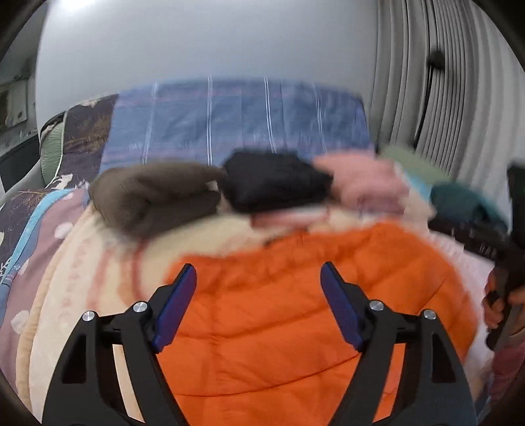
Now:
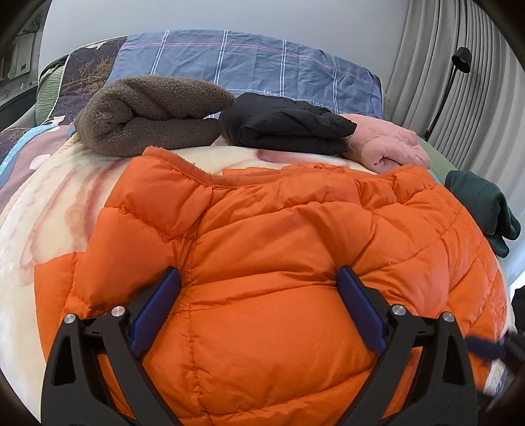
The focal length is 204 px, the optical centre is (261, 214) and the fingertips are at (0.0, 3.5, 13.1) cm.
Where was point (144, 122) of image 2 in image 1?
[158, 209]
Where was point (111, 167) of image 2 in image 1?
[140, 249]
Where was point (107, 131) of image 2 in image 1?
[132, 223]
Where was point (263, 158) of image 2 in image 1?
[256, 225]
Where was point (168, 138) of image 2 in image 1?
[178, 217]
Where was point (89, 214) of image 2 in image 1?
[138, 292]
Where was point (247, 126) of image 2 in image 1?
[240, 202]
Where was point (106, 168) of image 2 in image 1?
[136, 249]
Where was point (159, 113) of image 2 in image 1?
[167, 198]
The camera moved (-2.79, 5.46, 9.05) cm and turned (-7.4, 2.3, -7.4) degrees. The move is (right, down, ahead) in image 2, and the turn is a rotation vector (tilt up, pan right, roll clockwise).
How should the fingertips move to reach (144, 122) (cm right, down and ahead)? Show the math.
In image 1: (158, 209)
Lens distortion: too large to triangulate
Depth ≈ 23.0 cm
Right of the camera ≈ -16.4 cm
Down from the camera ≈ -12.9 cm
Offset = (right, down, depth) − fingertips = (-16.4, -12.9, 23.0) − (0.0, 3.5, 13.1) = (-16.4, -16.4, 9.9) cm
If I closed now, would that point be between the fingertips? no
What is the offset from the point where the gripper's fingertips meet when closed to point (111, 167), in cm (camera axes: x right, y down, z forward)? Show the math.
In image 1: (140, 249)
Lens distortion: too large to triangulate
Depth ≈ 21.3 cm
Right of the camera ≈ -20.2 cm
Down from the camera ≈ -6.3 cm
Offset = (right, down, depth) − fingertips = (-20.2, -6.3, 21.3) − (0.0, 3.5, 13.1) = (-20.2, -9.8, 8.2) cm
If I closed now, would that point be between the fingertips? no
